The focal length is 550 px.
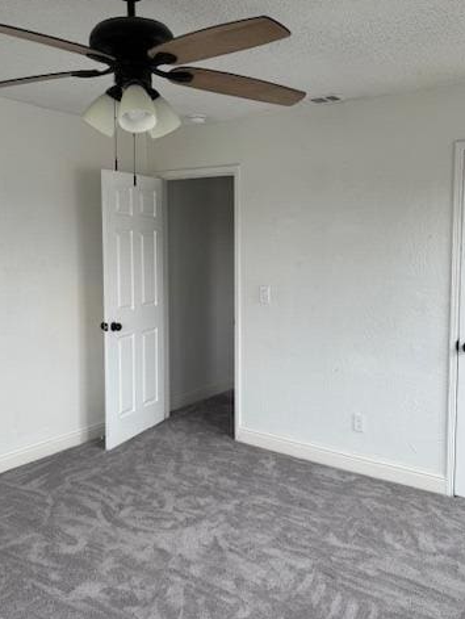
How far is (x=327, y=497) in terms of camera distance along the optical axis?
3359mm

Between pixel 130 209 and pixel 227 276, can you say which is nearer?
pixel 130 209

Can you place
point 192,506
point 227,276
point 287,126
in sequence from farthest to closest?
1. point 227,276
2. point 287,126
3. point 192,506

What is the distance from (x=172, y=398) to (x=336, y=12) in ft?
11.6

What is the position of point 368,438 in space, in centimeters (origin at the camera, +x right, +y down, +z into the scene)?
(88, 83, 368)

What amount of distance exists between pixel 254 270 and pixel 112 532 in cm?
201

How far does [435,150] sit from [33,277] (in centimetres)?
270

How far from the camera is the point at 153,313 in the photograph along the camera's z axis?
439cm

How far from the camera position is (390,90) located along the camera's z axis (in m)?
3.29

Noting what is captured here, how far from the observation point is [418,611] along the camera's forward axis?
237cm

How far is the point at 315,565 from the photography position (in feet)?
8.76

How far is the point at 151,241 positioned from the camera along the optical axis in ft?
14.2

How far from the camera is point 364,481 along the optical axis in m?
3.59

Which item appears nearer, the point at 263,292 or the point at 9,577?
the point at 9,577

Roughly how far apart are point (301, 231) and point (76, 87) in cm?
172

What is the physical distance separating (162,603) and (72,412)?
2.02 metres

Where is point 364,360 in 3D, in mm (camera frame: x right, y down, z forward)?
(852, 328, 3651)

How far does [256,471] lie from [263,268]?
139 cm

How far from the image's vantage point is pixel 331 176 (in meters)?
3.65

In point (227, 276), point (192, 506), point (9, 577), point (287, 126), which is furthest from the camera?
point (227, 276)

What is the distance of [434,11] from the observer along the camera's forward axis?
2.19 metres

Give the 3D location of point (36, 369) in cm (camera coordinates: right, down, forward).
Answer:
(-137, 42, 382)

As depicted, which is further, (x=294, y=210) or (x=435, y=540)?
(x=294, y=210)
